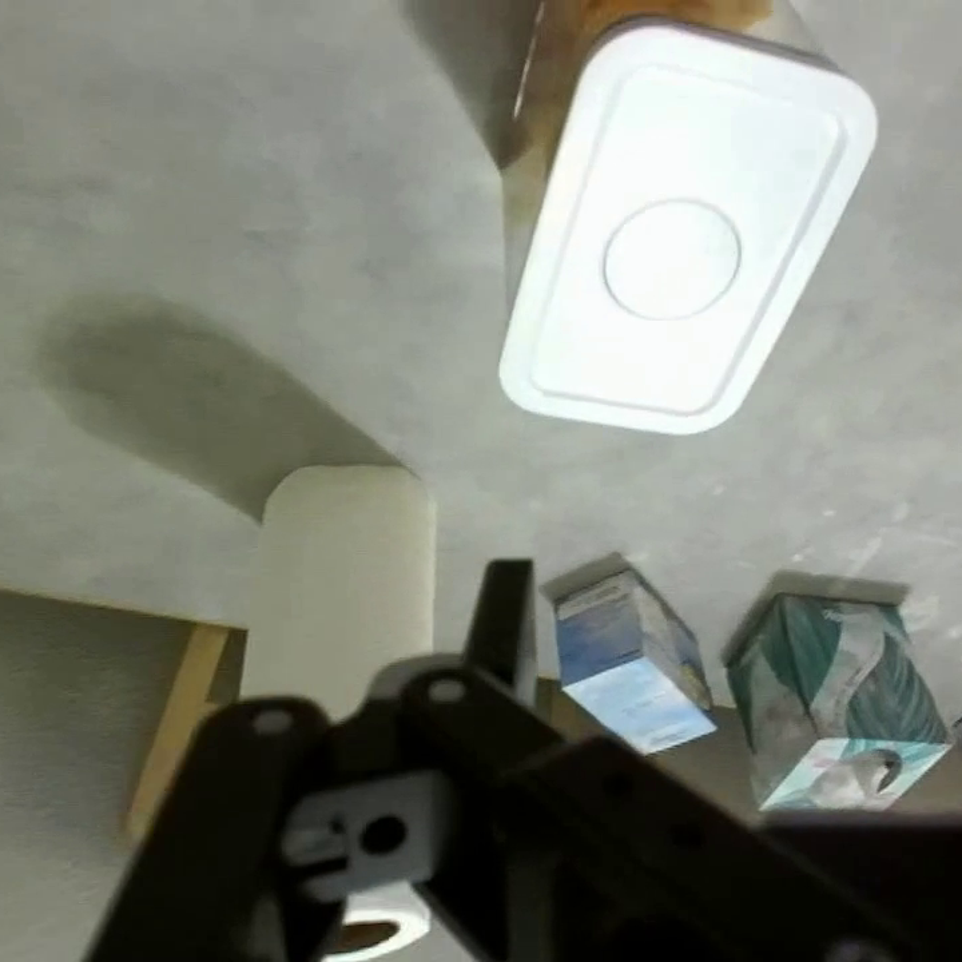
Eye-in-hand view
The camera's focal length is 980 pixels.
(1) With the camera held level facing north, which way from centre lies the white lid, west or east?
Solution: East.
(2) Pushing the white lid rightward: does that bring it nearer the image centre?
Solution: No.
